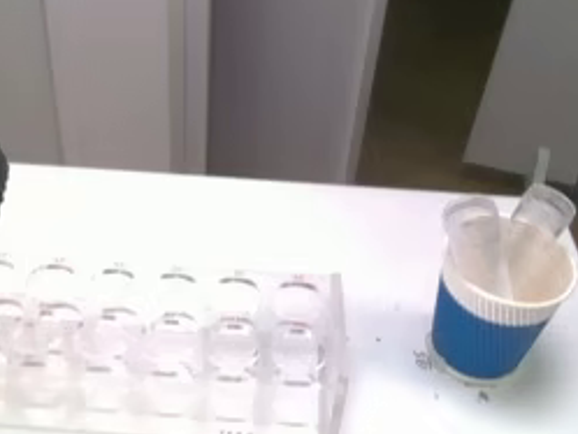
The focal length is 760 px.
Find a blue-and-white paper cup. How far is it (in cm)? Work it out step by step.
Pixel: (483, 328)
Edges: (437, 309), (555, 309)
Apparent size = 555 - 437 = 118 px
Physical size ≈ 6.7 cm
Distance from the camera = focal length × physical size / apparent size = 760 × 6.7 / 118 = 43.2 cm
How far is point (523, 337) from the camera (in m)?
0.442
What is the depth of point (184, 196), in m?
0.603
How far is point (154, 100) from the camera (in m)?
1.259
